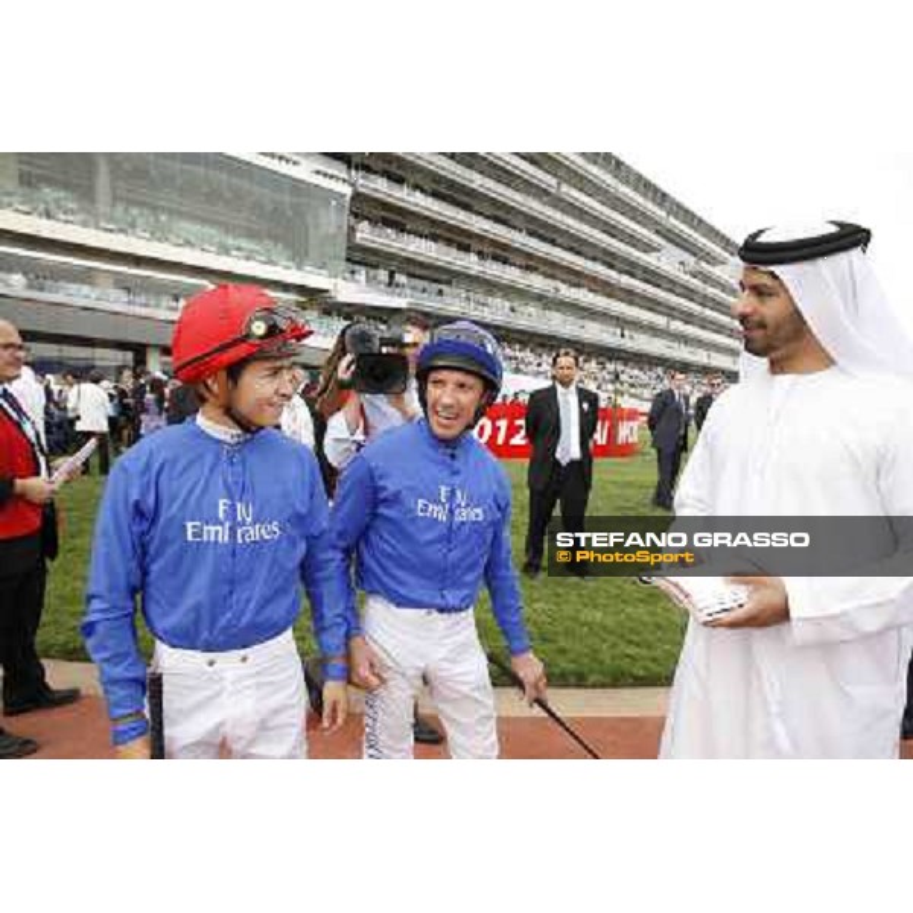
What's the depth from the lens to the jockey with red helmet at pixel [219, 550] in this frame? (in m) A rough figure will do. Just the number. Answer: 1.9
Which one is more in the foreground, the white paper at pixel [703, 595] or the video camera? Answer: white paper
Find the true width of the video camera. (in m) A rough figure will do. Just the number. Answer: 0.2
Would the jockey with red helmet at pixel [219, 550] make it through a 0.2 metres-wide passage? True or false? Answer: False
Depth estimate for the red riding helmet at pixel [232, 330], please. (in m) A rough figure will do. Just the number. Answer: 1.8
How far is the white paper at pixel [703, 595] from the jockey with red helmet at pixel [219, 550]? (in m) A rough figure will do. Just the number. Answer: 1.0
